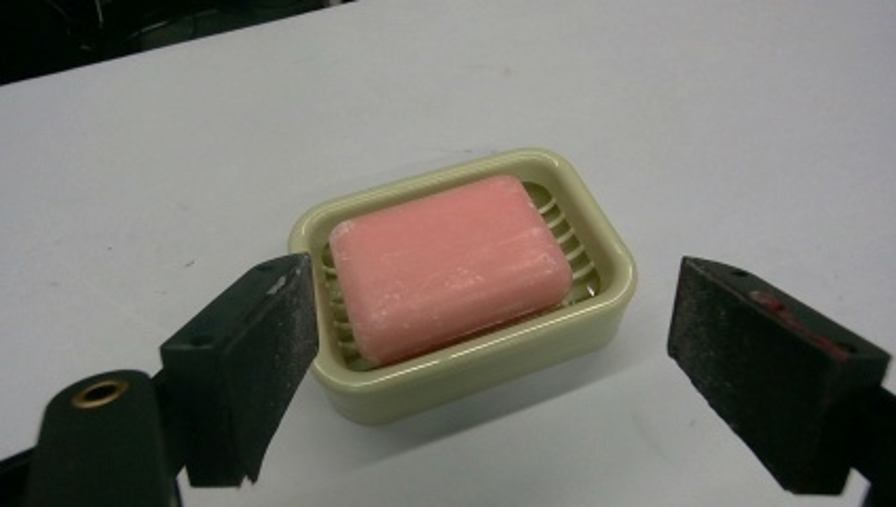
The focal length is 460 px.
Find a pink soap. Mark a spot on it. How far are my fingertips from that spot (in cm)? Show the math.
Where the fingertips would meet: pixel (487, 284), depth ≈ 11.4 cm
Pink soap: pixel (453, 265), depth ≈ 15.6 cm
Ahead = object depth - fingertip depth = 15.6 - 11.4 = 4.2 cm
Right of the fingertips ≈ -0.8 cm
Down from the fingertips ≈ -0.4 cm
Distance = sqrt(ahead^2 + right^2 + down^2) = sqrt(4.2^2 + (-0.8)^2 + (-0.4)^2) = 4.3 cm
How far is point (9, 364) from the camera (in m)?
0.189
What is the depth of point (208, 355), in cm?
6.2
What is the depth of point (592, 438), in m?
0.166
